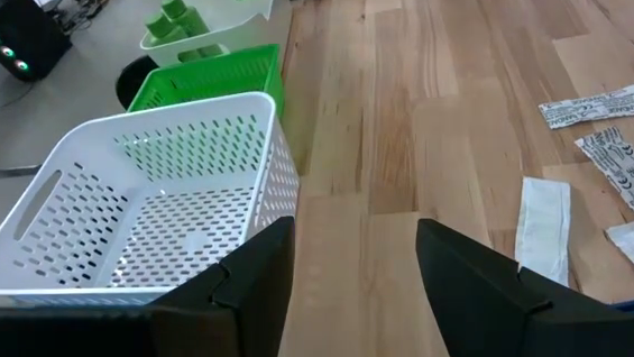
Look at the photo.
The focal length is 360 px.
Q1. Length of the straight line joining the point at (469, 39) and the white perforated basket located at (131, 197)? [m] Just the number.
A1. 0.370

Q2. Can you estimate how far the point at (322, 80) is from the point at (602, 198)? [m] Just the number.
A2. 0.270

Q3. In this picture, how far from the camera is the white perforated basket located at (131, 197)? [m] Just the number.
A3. 0.351

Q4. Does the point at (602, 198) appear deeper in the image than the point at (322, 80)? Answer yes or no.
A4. no

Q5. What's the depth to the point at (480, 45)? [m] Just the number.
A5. 0.355

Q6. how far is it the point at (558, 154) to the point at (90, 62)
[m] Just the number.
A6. 3.280

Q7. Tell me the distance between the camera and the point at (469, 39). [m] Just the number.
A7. 0.364

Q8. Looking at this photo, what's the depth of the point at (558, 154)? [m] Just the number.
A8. 0.260

